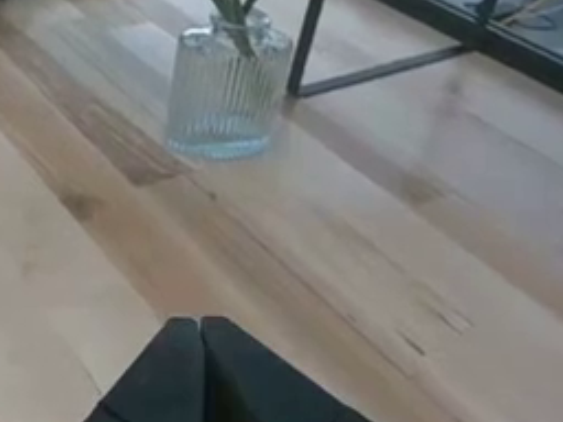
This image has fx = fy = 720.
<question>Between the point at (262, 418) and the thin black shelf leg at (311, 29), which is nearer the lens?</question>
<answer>The point at (262, 418) is the nearer one.</answer>
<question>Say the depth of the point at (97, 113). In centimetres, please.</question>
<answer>Close to 44.4 cm.</answer>
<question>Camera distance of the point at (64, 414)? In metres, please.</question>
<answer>0.267 m, roughly.</answer>
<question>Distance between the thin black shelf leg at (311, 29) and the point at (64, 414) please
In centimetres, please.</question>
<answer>It comes to 30.8 cm.</answer>
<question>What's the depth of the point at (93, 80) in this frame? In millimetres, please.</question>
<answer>Roughly 476 mm.</answer>
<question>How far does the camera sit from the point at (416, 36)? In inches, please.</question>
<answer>It's roughly 25.0 in from the lens.</answer>
